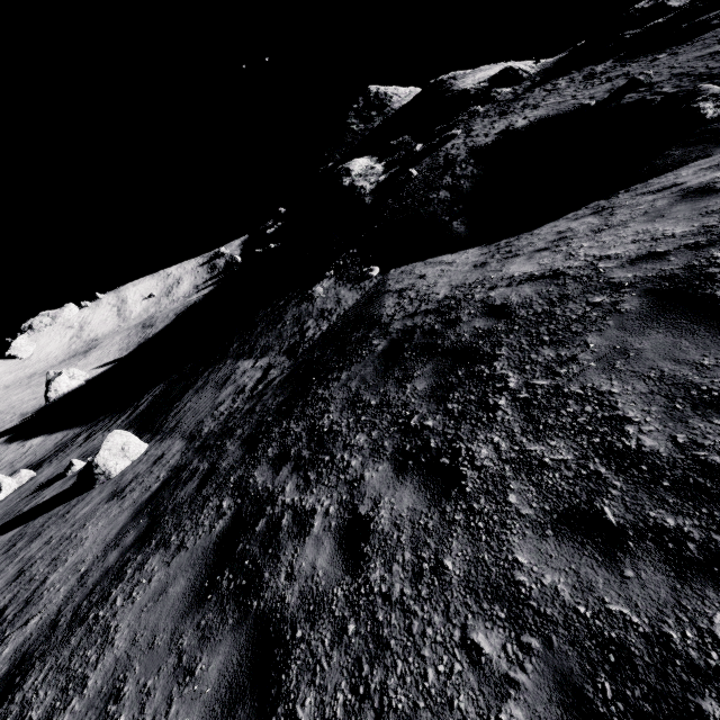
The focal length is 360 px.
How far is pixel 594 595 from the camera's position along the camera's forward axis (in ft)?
7.07

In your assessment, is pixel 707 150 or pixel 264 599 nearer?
pixel 264 599

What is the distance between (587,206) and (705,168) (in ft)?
7.88

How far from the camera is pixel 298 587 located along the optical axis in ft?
11.0

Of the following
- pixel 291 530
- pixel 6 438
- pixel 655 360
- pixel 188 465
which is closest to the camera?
pixel 655 360

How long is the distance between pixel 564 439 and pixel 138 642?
481 cm

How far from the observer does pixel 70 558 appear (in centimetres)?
685

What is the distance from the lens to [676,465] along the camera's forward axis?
251cm

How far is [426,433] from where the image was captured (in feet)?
13.8

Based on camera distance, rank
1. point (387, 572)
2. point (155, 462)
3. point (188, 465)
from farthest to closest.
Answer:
point (155, 462)
point (188, 465)
point (387, 572)

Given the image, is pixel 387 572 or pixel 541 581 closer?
pixel 541 581

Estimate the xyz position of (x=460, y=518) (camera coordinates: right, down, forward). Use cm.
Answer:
(86, 134, 306)

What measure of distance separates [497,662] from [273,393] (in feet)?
25.4

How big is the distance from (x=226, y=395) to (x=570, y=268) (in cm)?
985

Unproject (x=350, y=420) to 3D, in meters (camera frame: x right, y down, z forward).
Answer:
(-0.14, 0.91, 5.42)

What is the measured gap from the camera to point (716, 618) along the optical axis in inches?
71.8

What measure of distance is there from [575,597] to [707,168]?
935cm

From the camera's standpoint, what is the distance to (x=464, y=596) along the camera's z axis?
2.54m

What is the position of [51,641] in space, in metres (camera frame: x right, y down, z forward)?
(-4.05, 3.70, 4.73)

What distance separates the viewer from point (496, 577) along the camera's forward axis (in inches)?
99.4

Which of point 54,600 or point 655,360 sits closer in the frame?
point 655,360

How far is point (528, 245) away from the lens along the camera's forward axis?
873 centimetres

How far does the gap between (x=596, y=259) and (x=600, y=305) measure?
159cm
